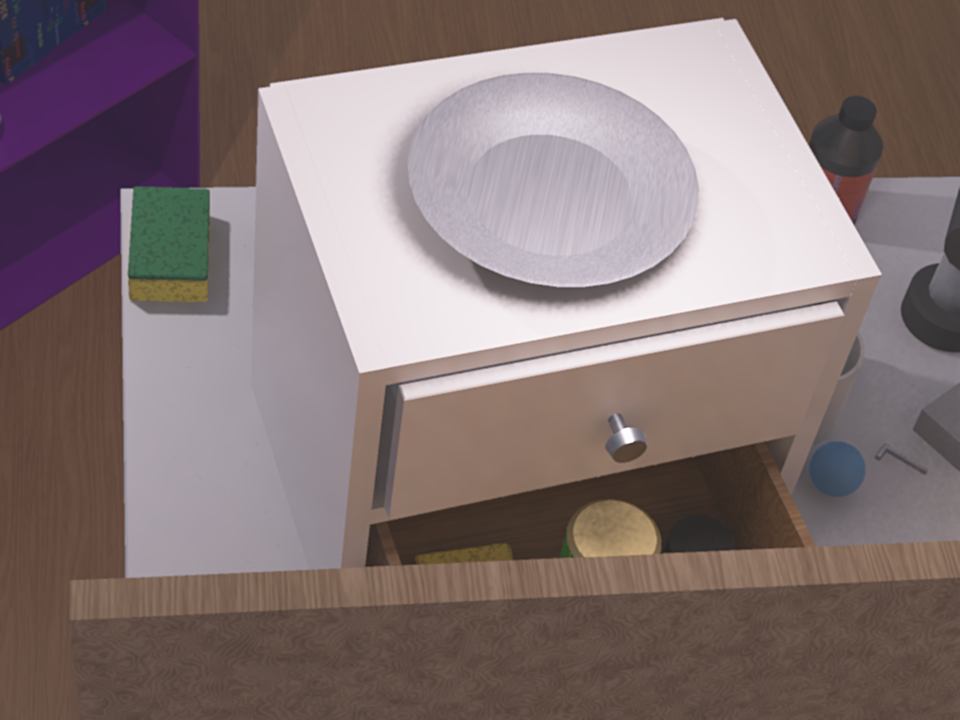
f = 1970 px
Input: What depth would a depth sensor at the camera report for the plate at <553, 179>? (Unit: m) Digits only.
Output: 1.30
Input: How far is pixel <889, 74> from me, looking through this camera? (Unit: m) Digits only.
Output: 3.26
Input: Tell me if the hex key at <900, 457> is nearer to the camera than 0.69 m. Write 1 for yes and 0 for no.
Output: 0
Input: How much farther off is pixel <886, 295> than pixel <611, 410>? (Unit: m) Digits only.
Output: 0.43
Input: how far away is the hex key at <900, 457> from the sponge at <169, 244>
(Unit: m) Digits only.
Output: 0.62
